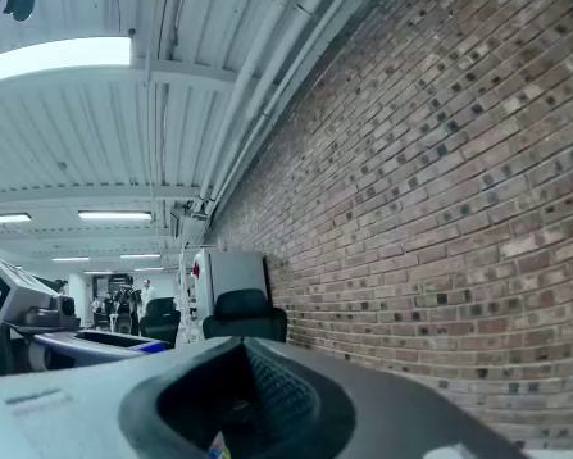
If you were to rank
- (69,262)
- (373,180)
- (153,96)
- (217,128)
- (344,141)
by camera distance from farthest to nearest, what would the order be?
(69,262) > (217,128) > (153,96) > (344,141) > (373,180)

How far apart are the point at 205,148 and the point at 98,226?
2.86 meters

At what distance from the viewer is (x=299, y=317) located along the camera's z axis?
1361 mm

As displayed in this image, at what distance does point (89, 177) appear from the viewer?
178.8 cm

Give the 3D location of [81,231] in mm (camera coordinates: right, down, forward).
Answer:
(-3998, -48, 2521)

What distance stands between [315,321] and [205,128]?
83.02 inches

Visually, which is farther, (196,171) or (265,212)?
(196,171)

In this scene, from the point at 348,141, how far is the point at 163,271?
374.4 cm

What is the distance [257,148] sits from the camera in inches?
76.11

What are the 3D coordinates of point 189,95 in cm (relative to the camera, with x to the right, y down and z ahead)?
(-82.2, -125.0, 143.7)

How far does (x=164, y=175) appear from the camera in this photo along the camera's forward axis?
2.37 m

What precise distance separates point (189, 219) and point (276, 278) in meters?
2.36

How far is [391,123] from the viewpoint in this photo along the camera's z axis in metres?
0.82

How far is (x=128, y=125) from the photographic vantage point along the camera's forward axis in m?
1.43

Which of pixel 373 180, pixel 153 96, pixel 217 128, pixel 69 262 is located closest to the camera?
pixel 373 180

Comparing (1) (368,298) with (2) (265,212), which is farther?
(2) (265,212)

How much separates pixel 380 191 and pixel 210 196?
2214 mm

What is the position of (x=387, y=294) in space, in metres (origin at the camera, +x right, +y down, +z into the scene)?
(0.474, 0.286, 0.843)

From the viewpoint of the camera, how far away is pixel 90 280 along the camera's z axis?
8.565ft

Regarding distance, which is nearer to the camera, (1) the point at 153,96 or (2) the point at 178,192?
(1) the point at 153,96

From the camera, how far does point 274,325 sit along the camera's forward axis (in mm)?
1071

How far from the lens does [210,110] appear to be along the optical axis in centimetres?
167.7

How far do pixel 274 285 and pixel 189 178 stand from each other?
207.2 centimetres
